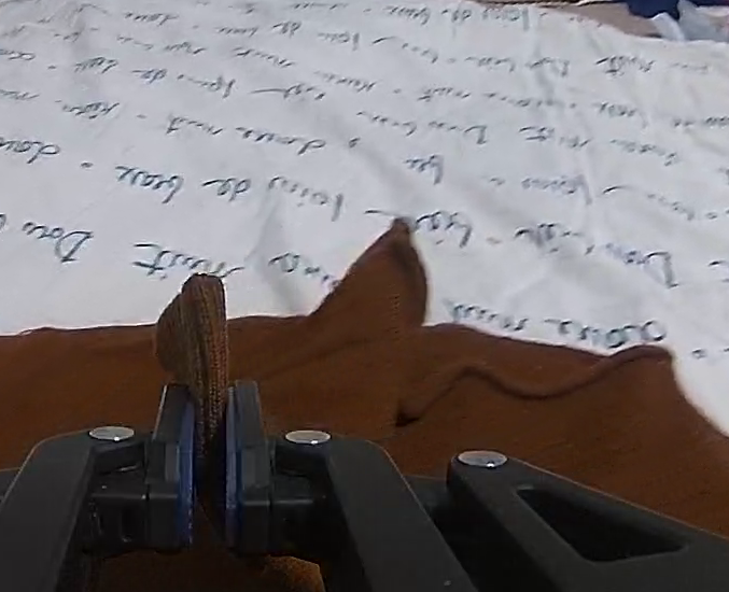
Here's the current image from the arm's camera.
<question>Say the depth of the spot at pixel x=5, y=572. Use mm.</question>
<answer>about 64mm</answer>
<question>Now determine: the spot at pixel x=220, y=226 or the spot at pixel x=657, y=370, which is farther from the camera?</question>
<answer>the spot at pixel x=220, y=226</answer>
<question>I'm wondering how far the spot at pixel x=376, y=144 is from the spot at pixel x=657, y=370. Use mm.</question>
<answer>about 231mm</answer>
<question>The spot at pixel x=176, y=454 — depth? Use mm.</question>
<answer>about 104mm</answer>
